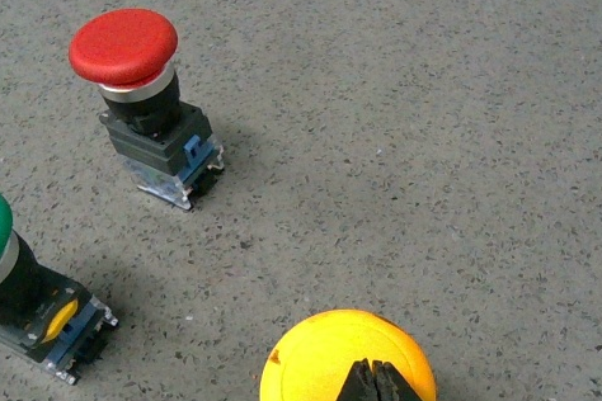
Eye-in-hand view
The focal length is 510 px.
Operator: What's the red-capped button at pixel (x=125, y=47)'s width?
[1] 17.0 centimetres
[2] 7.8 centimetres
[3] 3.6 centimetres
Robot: [3]
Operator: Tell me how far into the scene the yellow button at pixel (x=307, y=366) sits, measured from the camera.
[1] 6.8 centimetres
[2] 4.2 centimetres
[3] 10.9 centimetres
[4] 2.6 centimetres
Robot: [3]
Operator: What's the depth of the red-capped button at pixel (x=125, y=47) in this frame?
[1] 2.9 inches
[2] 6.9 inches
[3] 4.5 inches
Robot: [2]
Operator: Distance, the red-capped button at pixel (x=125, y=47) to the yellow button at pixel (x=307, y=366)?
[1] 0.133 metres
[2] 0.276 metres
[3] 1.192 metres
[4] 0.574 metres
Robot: [1]
